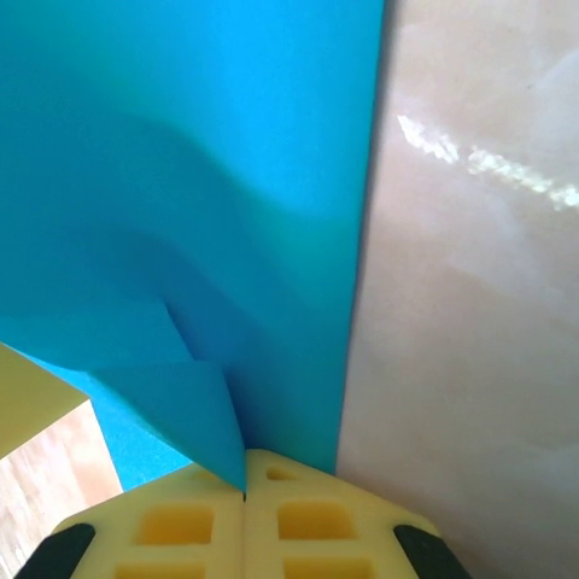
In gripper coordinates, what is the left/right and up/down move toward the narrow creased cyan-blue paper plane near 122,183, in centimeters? Move the gripper 2.1 centimeters to the left and 5.5 centimeters up.
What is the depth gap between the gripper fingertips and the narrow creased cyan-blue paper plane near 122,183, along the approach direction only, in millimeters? 11 millimeters forward.
